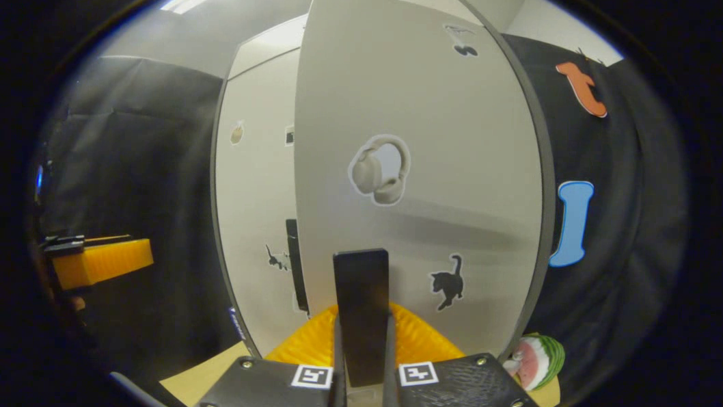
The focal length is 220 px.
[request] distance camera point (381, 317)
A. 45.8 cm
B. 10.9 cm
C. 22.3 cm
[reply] B. 10.9 cm
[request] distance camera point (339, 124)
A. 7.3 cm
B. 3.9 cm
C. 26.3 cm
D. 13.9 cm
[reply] D. 13.9 cm
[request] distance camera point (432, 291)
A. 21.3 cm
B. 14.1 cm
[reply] B. 14.1 cm
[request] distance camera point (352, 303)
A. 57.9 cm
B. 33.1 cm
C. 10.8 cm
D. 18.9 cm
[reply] C. 10.8 cm
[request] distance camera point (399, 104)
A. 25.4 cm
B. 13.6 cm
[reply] B. 13.6 cm
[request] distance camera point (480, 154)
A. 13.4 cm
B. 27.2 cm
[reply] A. 13.4 cm
